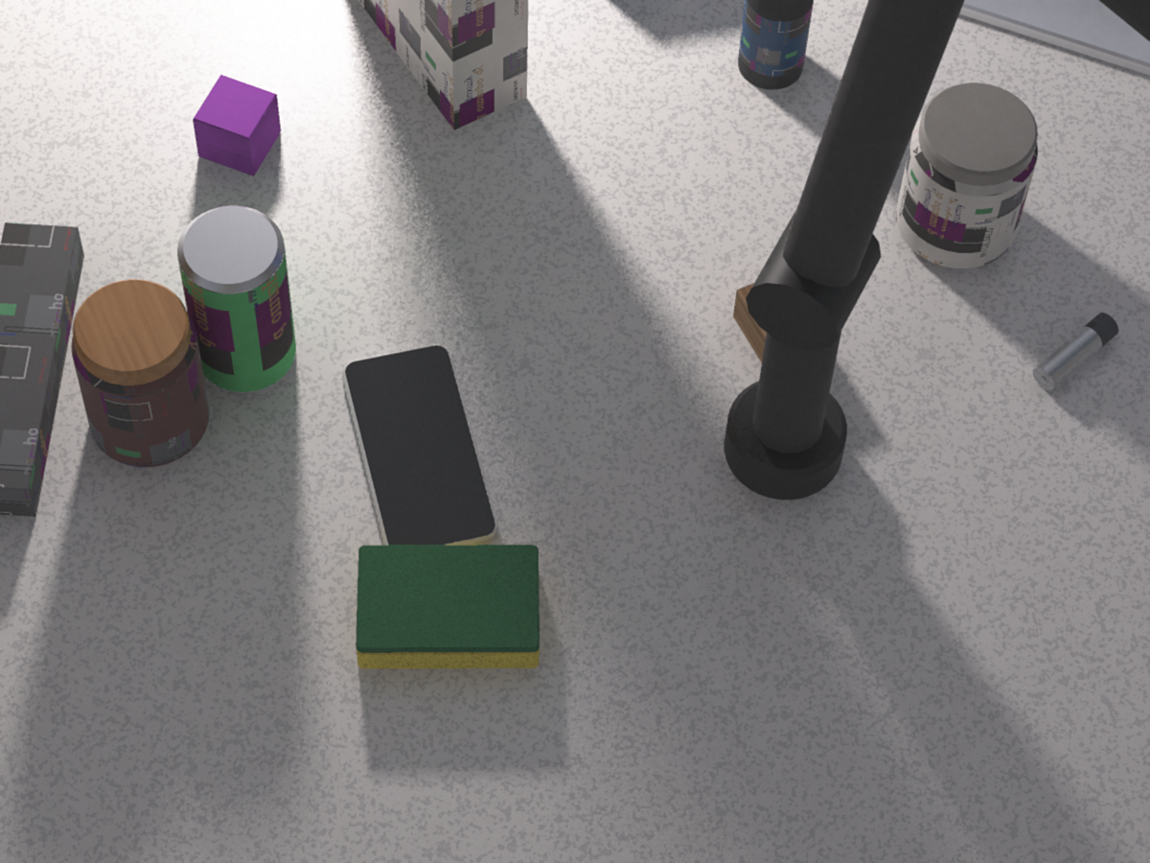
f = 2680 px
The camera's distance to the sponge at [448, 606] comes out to 1.6m.
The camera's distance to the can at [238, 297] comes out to 1.6m.
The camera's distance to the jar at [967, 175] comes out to 1.7m.
